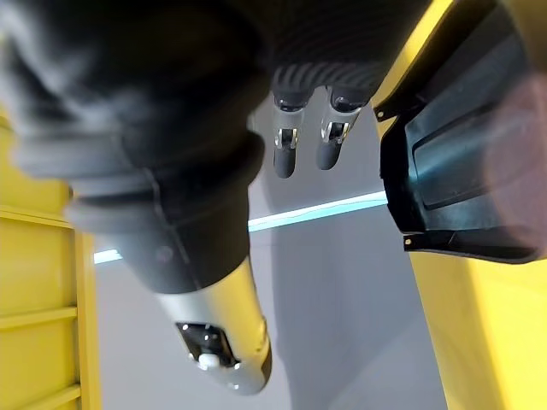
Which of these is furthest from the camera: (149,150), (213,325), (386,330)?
(386,330)

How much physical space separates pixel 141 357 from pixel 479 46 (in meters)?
1.068

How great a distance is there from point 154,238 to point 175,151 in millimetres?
24

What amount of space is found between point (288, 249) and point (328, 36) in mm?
729

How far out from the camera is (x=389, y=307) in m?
0.665

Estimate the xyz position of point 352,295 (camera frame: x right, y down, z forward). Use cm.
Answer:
(23.6, 22.2, 69.7)

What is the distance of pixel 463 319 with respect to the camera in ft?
1.160

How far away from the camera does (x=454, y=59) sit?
0.246 m

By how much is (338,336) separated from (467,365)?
0.362m

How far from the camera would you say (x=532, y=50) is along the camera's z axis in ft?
0.446

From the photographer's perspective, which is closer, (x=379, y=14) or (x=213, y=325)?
(x=379, y=14)

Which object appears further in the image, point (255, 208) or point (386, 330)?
point (255, 208)

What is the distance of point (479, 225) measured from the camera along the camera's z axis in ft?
0.794

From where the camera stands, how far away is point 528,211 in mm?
189

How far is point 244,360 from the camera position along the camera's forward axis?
102mm

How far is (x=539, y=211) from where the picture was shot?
0.590ft

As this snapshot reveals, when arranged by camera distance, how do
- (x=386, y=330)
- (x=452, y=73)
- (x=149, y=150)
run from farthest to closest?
(x=386, y=330), (x=452, y=73), (x=149, y=150)

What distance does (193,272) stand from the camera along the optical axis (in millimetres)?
73

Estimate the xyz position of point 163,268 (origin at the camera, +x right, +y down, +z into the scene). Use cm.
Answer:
(-2.8, 1.5, 7.0)

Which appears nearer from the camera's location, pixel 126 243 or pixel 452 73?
pixel 126 243

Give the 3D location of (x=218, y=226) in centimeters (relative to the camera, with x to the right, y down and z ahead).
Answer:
(-1.2, 0.3, 6.6)

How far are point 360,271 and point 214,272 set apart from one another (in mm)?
696

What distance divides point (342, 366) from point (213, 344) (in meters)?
0.719
